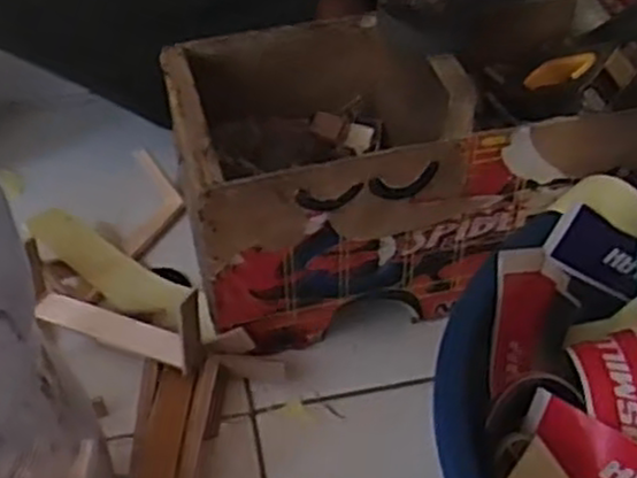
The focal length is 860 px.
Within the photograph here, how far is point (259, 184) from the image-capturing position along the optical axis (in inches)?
20.72

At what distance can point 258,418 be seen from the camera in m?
0.606

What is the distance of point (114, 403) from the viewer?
623 mm

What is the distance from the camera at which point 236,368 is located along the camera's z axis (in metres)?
0.622

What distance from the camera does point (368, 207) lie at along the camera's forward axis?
1.858ft

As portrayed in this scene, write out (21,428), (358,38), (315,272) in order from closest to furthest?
1. (21,428)
2. (315,272)
3. (358,38)

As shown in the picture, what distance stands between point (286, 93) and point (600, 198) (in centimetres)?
25.2

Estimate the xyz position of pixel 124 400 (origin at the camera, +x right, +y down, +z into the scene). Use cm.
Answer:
(-13.9, 11.5, 62.3)

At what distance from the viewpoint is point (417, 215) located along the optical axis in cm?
58.5

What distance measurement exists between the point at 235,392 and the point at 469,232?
0.661ft

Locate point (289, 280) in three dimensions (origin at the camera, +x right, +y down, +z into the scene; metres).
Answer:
(-0.020, 0.029, 0.593)

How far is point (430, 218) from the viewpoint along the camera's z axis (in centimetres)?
59.0

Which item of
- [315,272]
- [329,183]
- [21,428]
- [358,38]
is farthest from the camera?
[358,38]

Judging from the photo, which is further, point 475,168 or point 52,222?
point 52,222

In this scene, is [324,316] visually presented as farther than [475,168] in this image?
Yes

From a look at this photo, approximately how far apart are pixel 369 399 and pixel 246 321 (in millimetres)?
104

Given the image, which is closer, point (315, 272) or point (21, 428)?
point (21, 428)

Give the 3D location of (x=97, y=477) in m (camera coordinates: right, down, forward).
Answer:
(-0.121, 0.131, 0.478)

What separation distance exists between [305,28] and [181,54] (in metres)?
0.097

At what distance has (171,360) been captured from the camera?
61.4cm

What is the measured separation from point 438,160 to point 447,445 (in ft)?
0.630

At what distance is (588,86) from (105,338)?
0.377 metres

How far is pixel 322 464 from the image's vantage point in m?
0.587
